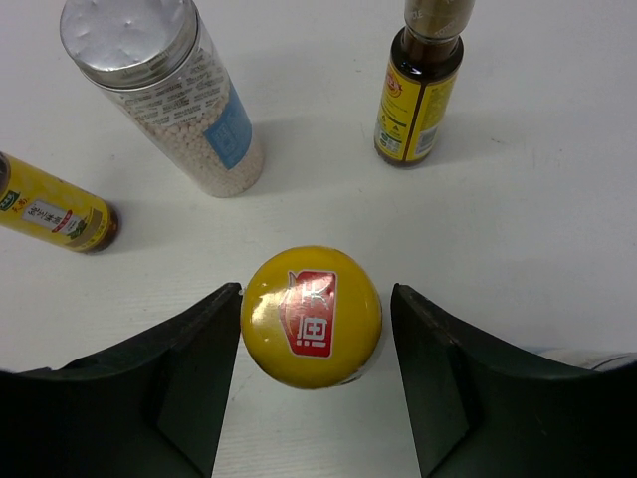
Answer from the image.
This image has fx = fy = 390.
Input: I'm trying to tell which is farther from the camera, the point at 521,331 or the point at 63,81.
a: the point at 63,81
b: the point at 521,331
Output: a: the point at 63,81
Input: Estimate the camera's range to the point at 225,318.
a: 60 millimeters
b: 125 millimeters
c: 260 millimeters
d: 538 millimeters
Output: b: 125 millimeters
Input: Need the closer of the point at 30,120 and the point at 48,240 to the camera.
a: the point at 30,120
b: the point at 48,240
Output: b: the point at 48,240
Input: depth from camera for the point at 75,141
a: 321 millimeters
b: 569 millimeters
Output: a: 321 millimeters
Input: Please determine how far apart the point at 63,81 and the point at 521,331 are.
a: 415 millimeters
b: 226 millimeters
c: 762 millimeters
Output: a: 415 millimeters
